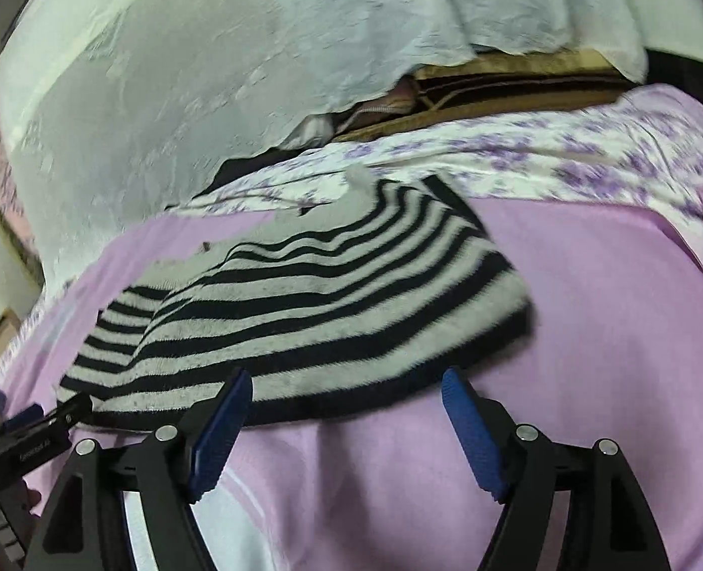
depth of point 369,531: 9.0 cm
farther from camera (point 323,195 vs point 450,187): point 323,195
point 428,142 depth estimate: 32.2 cm
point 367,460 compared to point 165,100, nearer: point 367,460
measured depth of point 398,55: 41.3 cm
